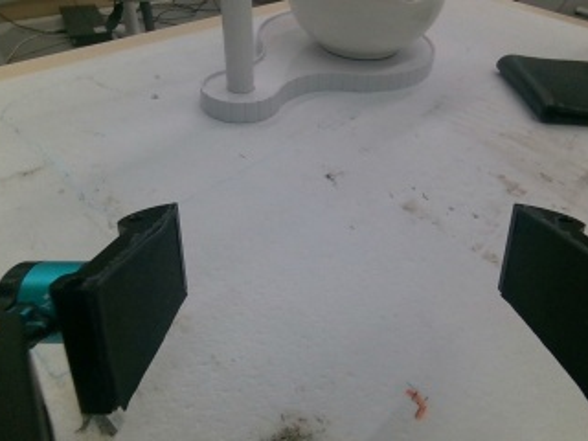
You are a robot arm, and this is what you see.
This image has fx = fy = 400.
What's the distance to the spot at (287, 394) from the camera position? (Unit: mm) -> 150 mm
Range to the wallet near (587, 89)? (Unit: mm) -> 328 mm
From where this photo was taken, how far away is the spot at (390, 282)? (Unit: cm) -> 19.1 cm
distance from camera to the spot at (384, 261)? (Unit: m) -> 0.199 m
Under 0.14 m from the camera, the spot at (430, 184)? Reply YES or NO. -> NO
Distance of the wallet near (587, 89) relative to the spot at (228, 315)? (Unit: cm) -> 35.2 cm
